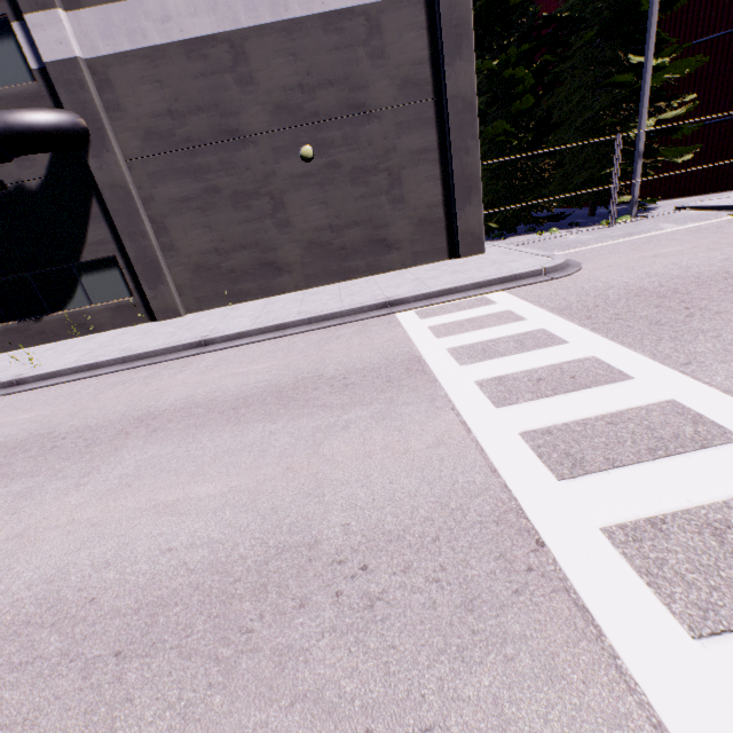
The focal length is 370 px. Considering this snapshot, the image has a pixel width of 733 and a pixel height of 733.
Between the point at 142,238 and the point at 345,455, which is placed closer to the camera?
the point at 345,455

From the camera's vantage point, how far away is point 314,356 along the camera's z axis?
25.3 feet

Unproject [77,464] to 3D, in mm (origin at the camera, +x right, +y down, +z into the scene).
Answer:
(-4331, 1466, 5488)

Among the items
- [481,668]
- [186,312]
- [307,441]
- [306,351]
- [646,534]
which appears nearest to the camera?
[481,668]

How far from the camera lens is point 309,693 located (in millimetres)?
2322

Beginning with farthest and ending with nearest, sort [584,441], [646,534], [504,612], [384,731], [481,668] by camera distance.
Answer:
[584,441], [646,534], [504,612], [481,668], [384,731]

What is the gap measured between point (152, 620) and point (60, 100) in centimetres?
1396

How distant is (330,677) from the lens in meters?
2.38

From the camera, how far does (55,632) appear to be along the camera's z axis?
9.96 feet

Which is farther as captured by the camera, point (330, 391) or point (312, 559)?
point (330, 391)

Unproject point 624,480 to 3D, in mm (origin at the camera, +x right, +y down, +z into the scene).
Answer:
(2367, 1045, 3359)

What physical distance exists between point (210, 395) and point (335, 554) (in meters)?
4.67

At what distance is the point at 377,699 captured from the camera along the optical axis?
7.32 ft

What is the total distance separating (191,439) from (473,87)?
41.4ft

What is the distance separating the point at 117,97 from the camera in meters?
10.6

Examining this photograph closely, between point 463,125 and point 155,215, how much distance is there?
10288 mm

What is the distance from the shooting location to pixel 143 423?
6.35 m

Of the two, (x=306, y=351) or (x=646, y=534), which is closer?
(x=646, y=534)

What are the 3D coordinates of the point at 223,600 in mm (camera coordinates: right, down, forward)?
(-1173, 1927, 3016)

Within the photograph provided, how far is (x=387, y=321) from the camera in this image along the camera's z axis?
900cm

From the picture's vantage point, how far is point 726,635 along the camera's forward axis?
2197 millimetres

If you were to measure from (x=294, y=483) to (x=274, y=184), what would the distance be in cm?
1081

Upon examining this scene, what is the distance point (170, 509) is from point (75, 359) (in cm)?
878
